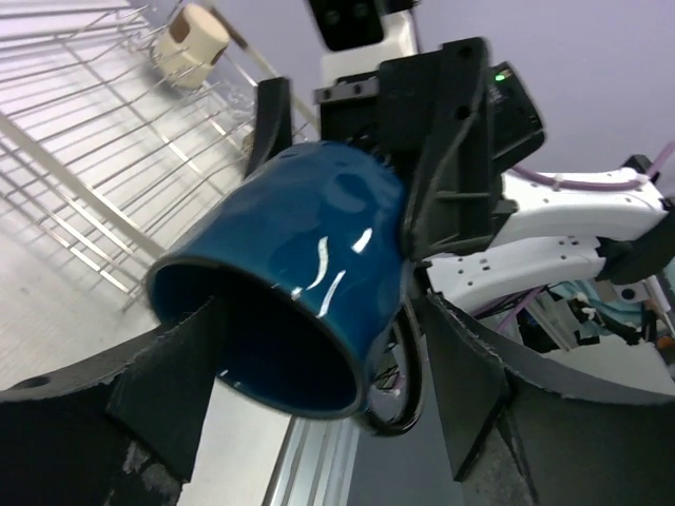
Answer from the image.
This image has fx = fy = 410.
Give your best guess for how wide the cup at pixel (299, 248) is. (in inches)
4.1 in
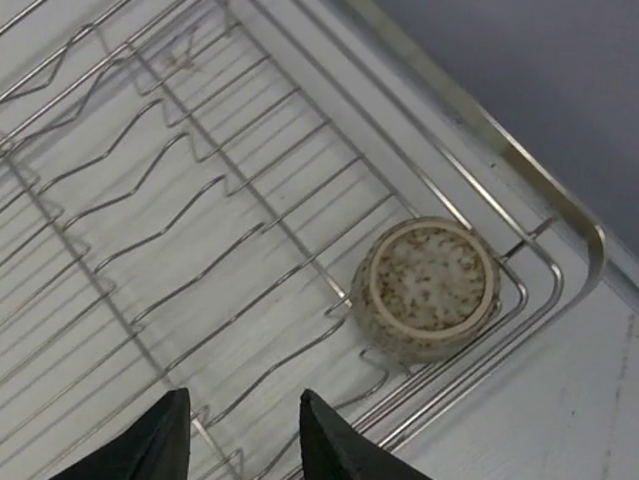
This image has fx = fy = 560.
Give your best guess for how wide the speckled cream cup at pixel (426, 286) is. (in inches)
2.7 in
